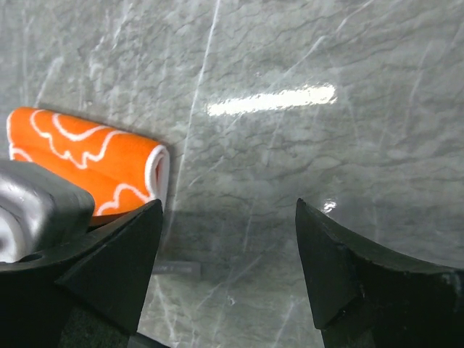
the orange towel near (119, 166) sideways correction ... Left by 100 millimeters.
jaw tips to the orange towel forward along the tool axis ... 84 millimeters.
